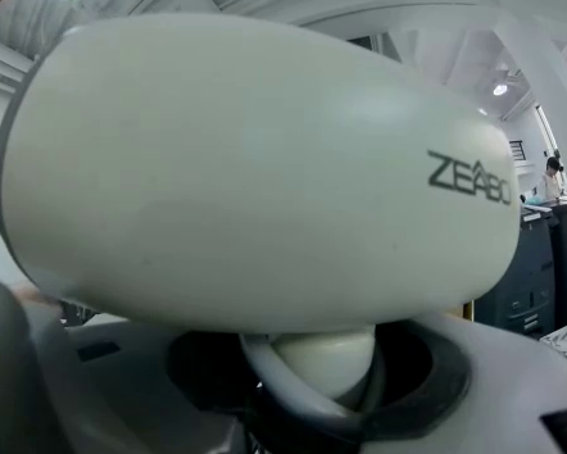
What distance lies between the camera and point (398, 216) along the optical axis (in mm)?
43

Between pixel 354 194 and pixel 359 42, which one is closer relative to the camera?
pixel 354 194

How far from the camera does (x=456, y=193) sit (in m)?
0.043

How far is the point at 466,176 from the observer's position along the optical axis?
0.140 ft

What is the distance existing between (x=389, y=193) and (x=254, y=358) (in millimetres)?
73

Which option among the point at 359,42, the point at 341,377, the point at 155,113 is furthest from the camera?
the point at 359,42

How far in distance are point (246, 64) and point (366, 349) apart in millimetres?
102

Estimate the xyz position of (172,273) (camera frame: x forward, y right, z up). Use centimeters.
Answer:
(4.5, -2.7, -1.2)

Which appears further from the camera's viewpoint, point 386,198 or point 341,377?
point 341,377

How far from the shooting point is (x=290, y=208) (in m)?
0.041

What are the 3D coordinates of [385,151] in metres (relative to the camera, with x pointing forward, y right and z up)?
(0.041, 0.025, 0.018)

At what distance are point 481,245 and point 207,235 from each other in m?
0.087

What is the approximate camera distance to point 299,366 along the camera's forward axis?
0.068m

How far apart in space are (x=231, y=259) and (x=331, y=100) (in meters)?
0.044

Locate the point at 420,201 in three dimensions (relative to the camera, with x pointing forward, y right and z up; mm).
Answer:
(42, 36, 6)

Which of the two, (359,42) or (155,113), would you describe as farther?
(359,42)

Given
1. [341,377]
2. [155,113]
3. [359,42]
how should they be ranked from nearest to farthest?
[155,113], [341,377], [359,42]

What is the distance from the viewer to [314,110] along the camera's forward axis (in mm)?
39

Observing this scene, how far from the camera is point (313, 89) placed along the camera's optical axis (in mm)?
38

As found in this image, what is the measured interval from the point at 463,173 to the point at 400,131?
0.089 feet

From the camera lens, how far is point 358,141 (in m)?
0.040

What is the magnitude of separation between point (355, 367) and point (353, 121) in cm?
9.1

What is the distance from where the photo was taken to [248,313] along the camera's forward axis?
2.15 inches
